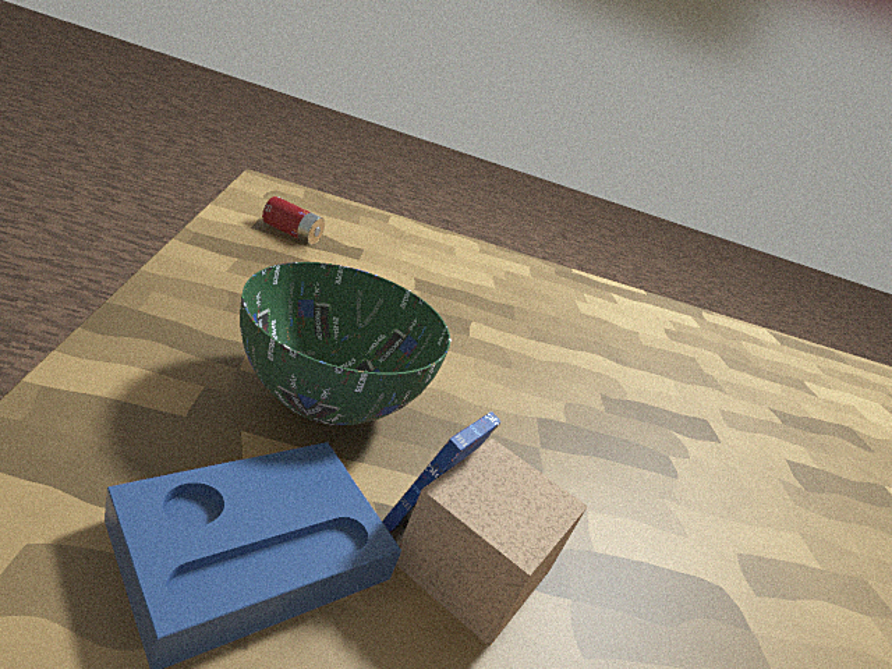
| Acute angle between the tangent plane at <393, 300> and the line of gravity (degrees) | 7 |
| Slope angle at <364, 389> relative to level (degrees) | 83 |
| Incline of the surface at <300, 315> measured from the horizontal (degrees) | 60 |
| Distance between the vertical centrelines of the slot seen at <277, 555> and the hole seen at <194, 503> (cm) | 5 |
